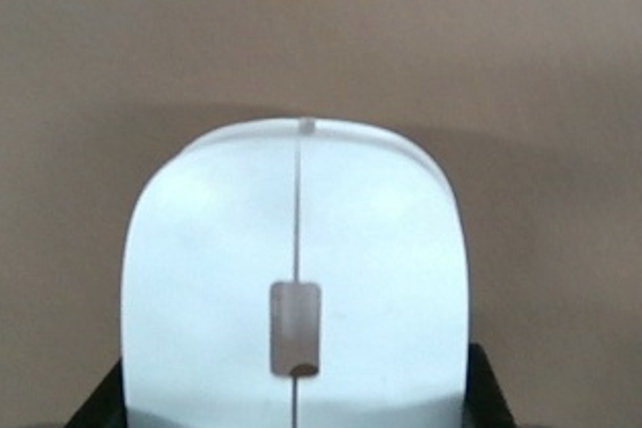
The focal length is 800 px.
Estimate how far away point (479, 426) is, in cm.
12.8
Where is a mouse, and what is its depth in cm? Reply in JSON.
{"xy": [295, 287], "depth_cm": 12.5}
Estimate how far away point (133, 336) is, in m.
0.126
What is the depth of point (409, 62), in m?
0.160
